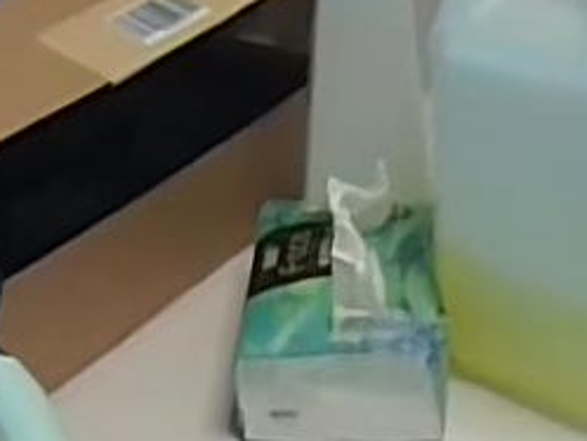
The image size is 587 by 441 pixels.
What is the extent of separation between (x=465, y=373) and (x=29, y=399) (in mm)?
288

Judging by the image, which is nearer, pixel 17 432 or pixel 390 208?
pixel 17 432

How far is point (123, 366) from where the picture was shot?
2.301 ft

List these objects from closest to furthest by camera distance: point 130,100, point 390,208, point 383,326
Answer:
point 383,326, point 390,208, point 130,100

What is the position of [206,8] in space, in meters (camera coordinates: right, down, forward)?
(-0.043, -0.104, 0.646)

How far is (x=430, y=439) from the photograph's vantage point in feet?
2.08

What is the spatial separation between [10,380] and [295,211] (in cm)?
31.8

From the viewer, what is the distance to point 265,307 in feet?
2.11

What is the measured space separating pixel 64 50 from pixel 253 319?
0.16 m

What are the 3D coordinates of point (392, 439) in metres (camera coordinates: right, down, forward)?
(0.048, 0.106, 0.635)

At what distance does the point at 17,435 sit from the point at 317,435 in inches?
9.85

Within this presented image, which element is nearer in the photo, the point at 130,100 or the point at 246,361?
the point at 246,361

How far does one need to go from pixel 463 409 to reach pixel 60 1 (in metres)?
0.28

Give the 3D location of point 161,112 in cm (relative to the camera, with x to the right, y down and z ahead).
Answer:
(-9.4, -7.8, 93.3)

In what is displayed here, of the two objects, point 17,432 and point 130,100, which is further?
point 130,100

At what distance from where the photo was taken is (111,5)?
2.102 ft

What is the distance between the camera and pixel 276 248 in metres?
0.69

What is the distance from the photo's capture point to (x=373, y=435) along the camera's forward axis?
63.4 cm

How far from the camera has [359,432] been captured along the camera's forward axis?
0.64m

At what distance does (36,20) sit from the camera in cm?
62.1

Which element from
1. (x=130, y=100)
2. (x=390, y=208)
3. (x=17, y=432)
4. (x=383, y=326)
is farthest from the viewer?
(x=130, y=100)

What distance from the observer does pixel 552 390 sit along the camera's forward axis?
0.63m

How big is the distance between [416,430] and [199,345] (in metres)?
0.15
